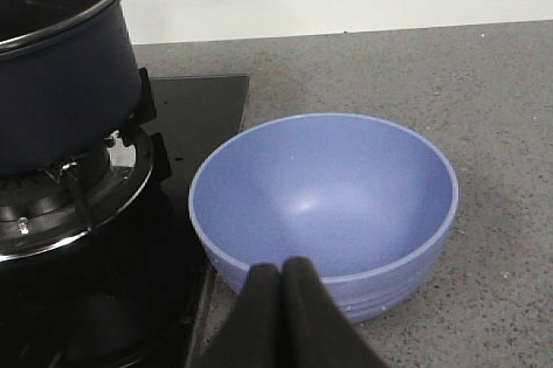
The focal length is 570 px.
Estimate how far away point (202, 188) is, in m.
0.342
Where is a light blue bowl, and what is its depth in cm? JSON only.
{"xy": [350, 192], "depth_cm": 40.1}
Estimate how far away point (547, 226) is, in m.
0.382
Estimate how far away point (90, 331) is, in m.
0.341
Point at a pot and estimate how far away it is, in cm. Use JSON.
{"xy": [22, 77], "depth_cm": 33.8}
